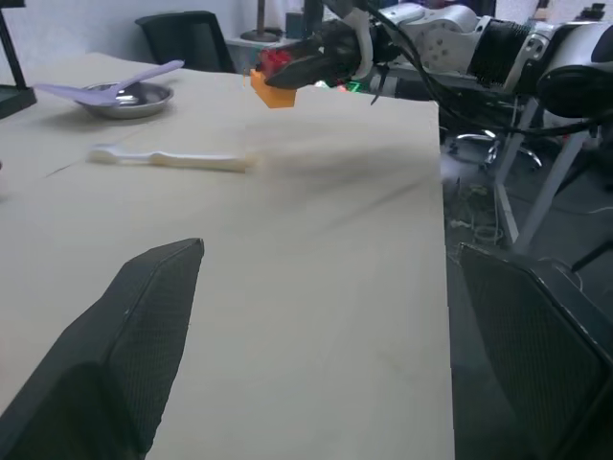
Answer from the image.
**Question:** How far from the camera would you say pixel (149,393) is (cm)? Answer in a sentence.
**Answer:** Relative to the camera, pixel (149,393) sits at a depth of 6.8 cm.

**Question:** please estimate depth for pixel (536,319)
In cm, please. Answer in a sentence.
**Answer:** From where the picture was taken, pixel (536,319) is about 6.9 cm away.

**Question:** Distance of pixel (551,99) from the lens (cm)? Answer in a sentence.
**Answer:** Pixel (551,99) sits 35.4 cm from the camera.

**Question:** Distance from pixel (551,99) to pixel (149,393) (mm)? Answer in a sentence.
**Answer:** Pixel (149,393) and pixel (551,99) are 417 mm apart.

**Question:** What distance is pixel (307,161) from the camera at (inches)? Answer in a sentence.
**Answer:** The camera is separated from pixel (307,161) by 17.8 in.

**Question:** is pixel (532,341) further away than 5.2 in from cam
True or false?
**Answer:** False.

